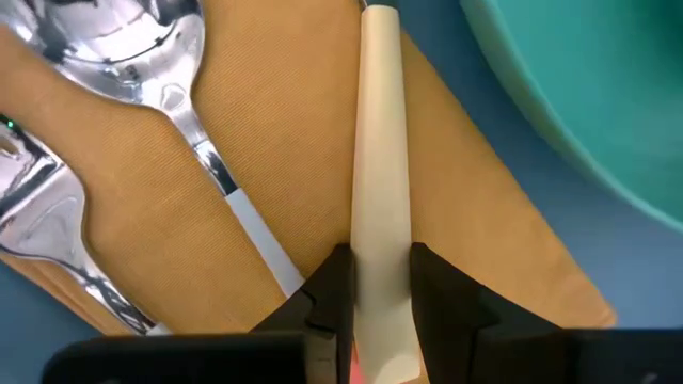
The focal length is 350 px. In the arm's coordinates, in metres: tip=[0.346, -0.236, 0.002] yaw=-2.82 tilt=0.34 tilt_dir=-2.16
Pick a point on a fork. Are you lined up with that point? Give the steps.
Fork: pixel (43, 228)
Where the gripper would land: (376, 255)
Error right in the picture: about -0.085 m
Error up in the picture: about 0.016 m
Picture right, in the arm's axes = (cos(yaw), sin(yaw)) = (cos(-2.82), sin(-2.82)) = (-0.949, -0.316)
Picture up, in the arm's axes = (-sin(yaw), cos(yaw)) = (0.316, -0.949)
Move = error right * picture right + error up * picture up = -0.085 * (-0.949, -0.316) + 0.016 * (0.316, -0.949) = (0.086, 0.012) m
Target = tip + move = (0.346, -0.236) + (0.086, 0.012) = (0.432, -0.224) m
Distance to move = sqrt(0.086^2 + 0.012^2) = 0.087 m
Lined up (within 0.02 m)? 0.087 >= 0.02, so no
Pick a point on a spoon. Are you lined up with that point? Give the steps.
Spoon: pixel (140, 44)
Where the gripper would land: (376, 255)
Error right in the picture: about -0.062 m
Error up in the picture: about 0.060 m
Picture right, in the arm's axes = (cos(yaw), sin(yaw)) = (cos(-2.82), sin(-2.82)) = (-0.949, -0.316)
Picture up, in the arm's axes = (-sin(yaw), cos(yaw)) = (0.316, -0.949)
Move = error right * picture right + error up * picture up = -0.062 * (-0.949, -0.316) + 0.060 * (0.316, -0.949) = (0.078, -0.037) m
Target = tip + move = (0.346, -0.236) + (0.078, -0.037) = (0.424, -0.273) m
Distance to move = sqrt(0.078^2 + (-0.037)^2) = 0.086 m
Lined up (within 0.02 m)? 0.086 >= 0.02, so no
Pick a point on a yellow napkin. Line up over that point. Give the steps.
Yellow napkin: pixel (268, 140)
Where the gripper would land: (376, 255)
Error right in the picture: about -0.032 m
Error up in the picture: about 0.036 m
Picture right, in the arm's axes = (cos(yaw), sin(yaw)) = (cos(-2.82), sin(-2.82)) = (-0.949, -0.316)
Picture up, in the arm's axes = (-sin(yaw), cos(yaw)) = (0.316, -0.949)
Move = error right * picture right + error up * picture up = -0.032 * (-0.949, -0.316) + 0.036 * (0.316, -0.949) = (0.042, -0.024) m
Target = tip + move = (0.346, -0.236) + (0.042, -0.024) = (0.388, -0.260) m
Distance to move = sqrt(0.042^2 + (-0.024)^2) = 0.048 m
Lined up before moving (within 0.02 m)? 0.048 >= 0.02, so no
